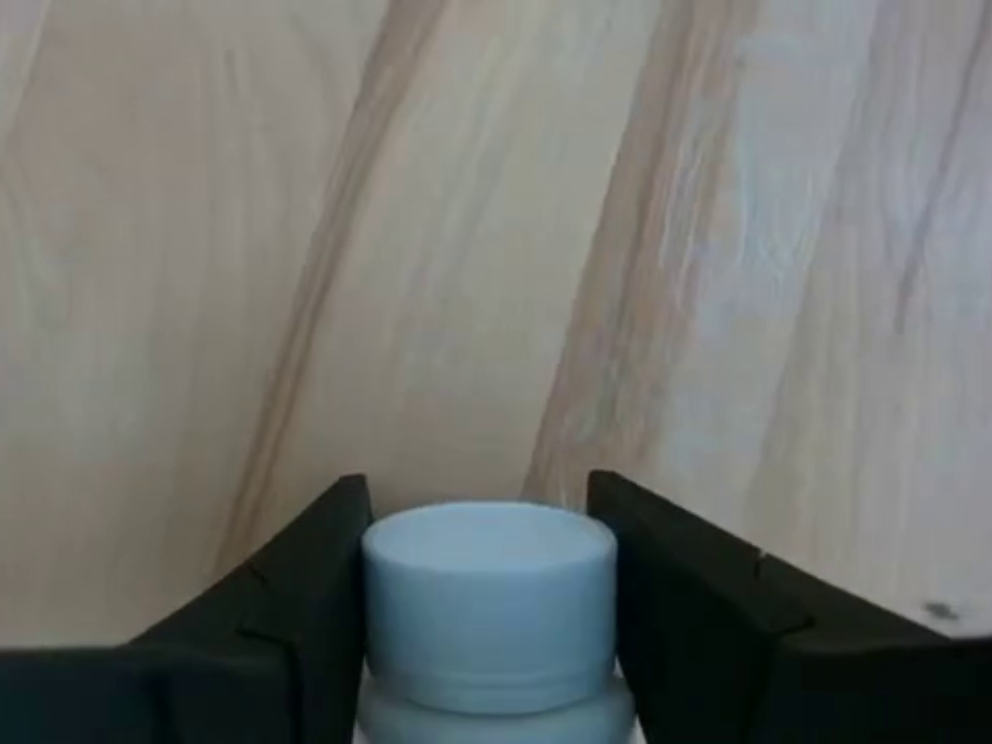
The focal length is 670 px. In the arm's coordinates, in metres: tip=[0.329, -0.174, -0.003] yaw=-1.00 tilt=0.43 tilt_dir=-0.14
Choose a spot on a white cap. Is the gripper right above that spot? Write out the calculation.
White cap: pixel (490, 571)
Spot straight below the gripper: (472, 496)
Error right in the image ≈ -0.011 m, after correcting for the viewing angle (in raw pixels, the point is right of the landing spot)
Error up in the image ≈ -0.001 m
Image right, in the arm's axes = (cos(yaw), sin(yaw)) = (cos(-1.00), sin(-1.00)) = (0.540, -0.841)
Image up, in the arm's axes = (-sin(yaw), cos(yaw)) = (0.841, 0.540)
Move = error right * image right + error up * image up = -0.011 * (0.540, -0.841) + (-0.001) * (0.841, 0.540) = (-0.007, 0.009) m
Goal = tip + move = (0.329, -0.174) + (-0.007, 0.009) = (0.322, -0.165) m
Length of the move = sqrt((-0.007)^2 + 0.009^2) = 0.011 m
Lined up (within 0.02 m)? 0.011 < 0.02, so yes
